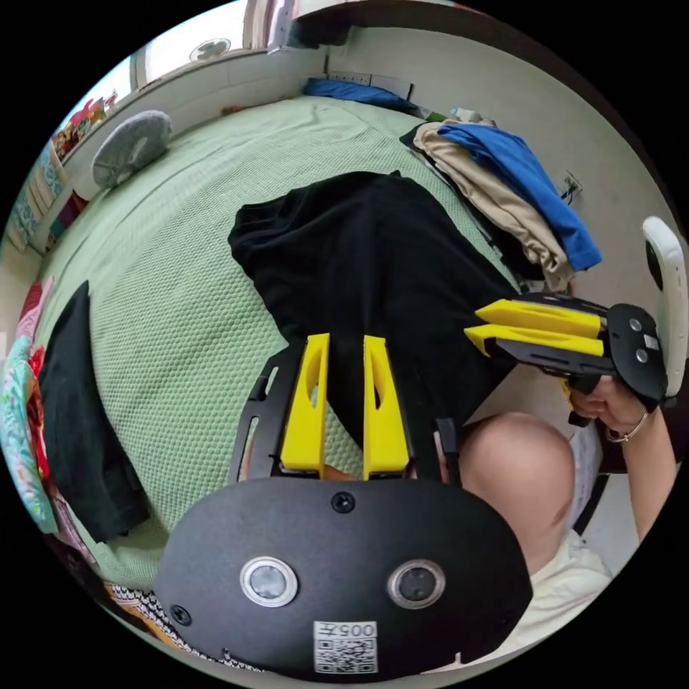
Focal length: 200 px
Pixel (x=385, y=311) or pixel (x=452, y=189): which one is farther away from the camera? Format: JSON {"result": "pixel (x=452, y=189)"}
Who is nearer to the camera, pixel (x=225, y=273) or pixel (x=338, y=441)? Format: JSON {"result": "pixel (x=338, y=441)"}
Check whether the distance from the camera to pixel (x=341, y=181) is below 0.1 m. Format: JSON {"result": false}
